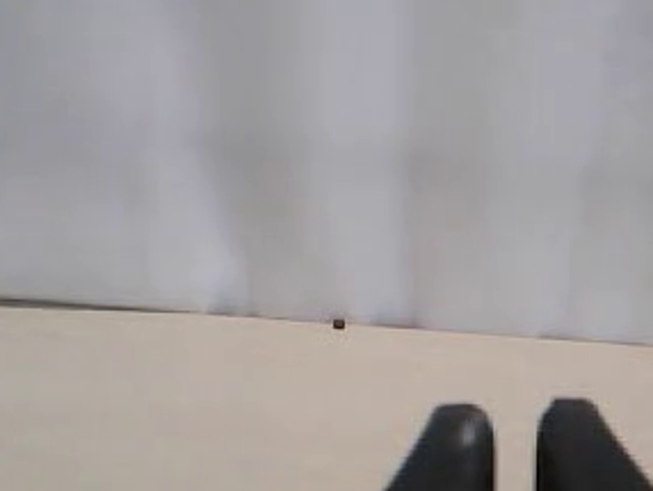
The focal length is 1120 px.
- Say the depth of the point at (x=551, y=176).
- 68.9 cm
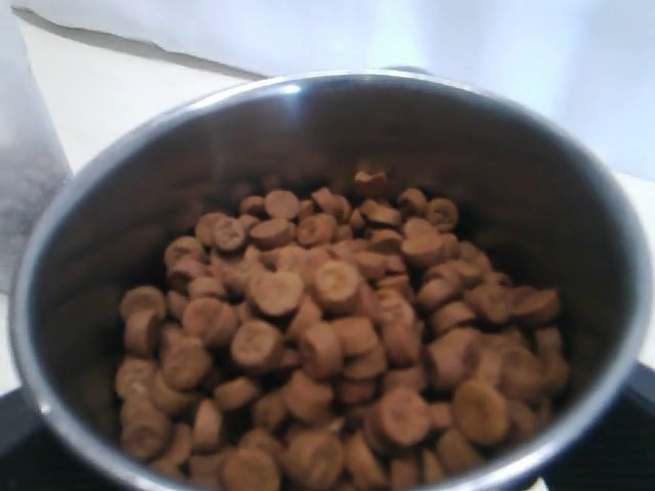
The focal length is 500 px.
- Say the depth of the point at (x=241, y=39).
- 47.3 cm
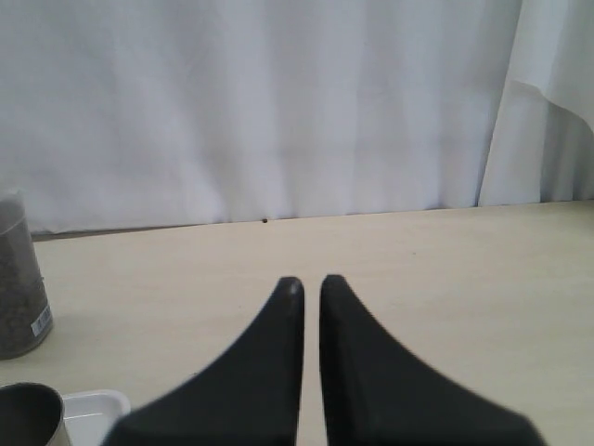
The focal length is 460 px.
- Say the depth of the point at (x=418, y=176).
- 74.0 cm
